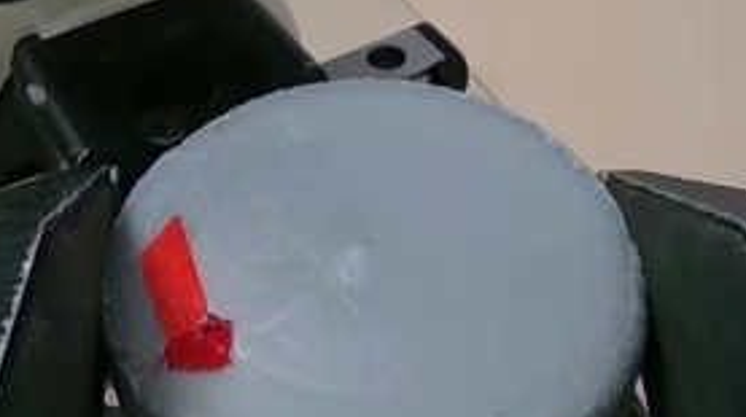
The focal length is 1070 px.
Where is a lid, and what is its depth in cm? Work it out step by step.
Location: (375, 308)
Edge pixels: (109, 322), (642, 322)
Size in pixels = 642 - 109 = 533 px
Physical size ~ 4.3 cm
Depth = focal length * physical size / size in pixels = 1070 * 4.3 / 533 = 8.6 cm
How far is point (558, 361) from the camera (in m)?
0.081
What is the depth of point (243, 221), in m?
0.093
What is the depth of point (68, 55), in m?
0.142
